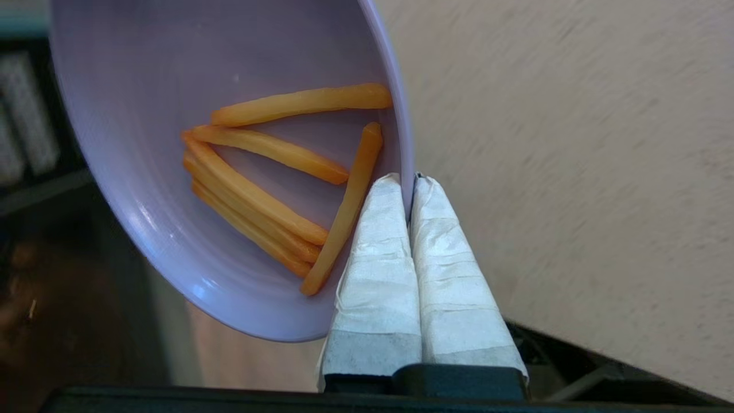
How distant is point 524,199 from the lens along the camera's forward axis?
24.3cm

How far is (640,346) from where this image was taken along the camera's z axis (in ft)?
0.851

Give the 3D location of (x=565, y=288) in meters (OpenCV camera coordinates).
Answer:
(0.140, 0.057, 0.260)

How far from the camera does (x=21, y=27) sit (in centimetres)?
22.5

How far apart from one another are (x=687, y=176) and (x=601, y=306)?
10.2cm

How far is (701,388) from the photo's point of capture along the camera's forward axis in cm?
25.7

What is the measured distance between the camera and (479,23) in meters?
0.210

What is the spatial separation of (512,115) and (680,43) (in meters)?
0.084

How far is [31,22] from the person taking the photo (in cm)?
23.0

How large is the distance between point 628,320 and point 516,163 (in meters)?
0.139

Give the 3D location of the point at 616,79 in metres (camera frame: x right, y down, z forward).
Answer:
(0.134, -0.070, 0.198)

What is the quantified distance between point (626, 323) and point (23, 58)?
430 mm

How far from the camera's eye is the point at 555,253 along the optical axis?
0.824ft

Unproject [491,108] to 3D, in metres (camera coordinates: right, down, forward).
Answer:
(0.076, -0.061, 0.227)

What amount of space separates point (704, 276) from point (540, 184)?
114 millimetres

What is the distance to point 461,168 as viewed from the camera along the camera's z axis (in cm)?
25.0

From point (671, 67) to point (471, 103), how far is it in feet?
0.334

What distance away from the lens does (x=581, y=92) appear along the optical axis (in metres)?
0.206
